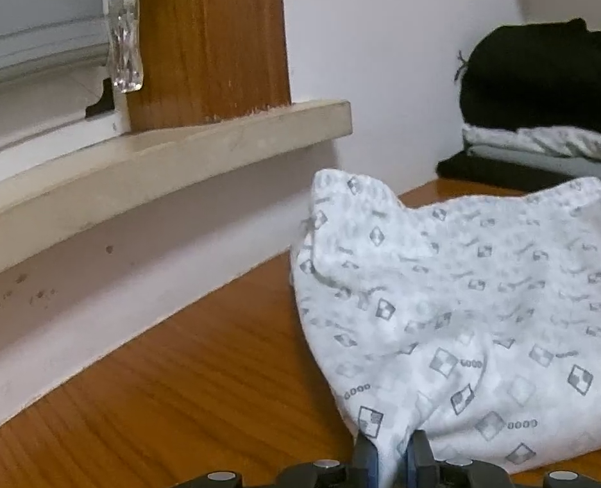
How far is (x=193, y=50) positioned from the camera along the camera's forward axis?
0.946ft

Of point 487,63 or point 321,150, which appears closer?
point 321,150

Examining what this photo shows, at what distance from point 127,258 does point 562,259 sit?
25.1 centimetres

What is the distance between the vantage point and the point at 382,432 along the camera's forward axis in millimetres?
137

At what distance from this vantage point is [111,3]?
0.286 meters

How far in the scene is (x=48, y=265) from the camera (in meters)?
0.241

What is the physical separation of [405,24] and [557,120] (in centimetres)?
21.7

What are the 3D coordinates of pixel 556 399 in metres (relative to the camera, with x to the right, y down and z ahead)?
(0.086, 0.052, 0.139)

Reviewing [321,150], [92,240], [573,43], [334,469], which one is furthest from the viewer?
[573,43]

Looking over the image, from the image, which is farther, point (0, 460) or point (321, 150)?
point (321, 150)

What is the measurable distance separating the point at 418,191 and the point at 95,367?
1.208ft

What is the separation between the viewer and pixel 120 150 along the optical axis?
267 millimetres

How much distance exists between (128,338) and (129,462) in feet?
0.351

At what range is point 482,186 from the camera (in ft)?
1.650

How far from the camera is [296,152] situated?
0.372 metres

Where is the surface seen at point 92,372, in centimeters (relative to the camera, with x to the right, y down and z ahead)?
(-12.5, 6.9, 25.6)

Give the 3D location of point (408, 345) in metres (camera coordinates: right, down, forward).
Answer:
(0.041, 0.038, 0.174)

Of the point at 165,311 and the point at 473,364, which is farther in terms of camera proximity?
the point at 165,311

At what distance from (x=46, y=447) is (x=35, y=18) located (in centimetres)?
26.2

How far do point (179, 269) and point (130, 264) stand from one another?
3.8 cm

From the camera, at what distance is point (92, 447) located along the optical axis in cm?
19.8

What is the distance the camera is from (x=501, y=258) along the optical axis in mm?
243

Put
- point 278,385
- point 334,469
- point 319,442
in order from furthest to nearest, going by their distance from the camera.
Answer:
point 278,385 → point 319,442 → point 334,469
